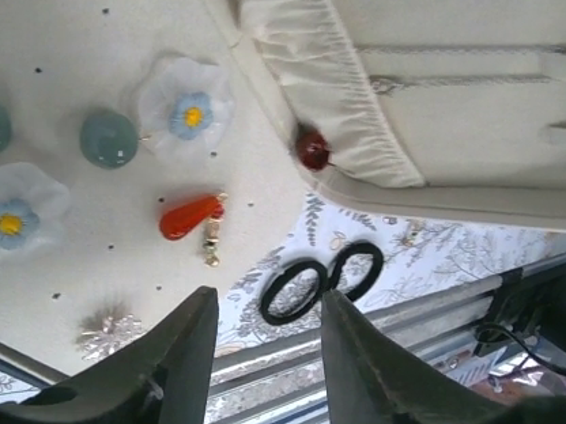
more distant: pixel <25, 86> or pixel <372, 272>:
Pixel <372, 272>.
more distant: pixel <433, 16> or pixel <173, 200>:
Pixel <173, 200>.
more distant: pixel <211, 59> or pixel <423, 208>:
Pixel <423, 208>.
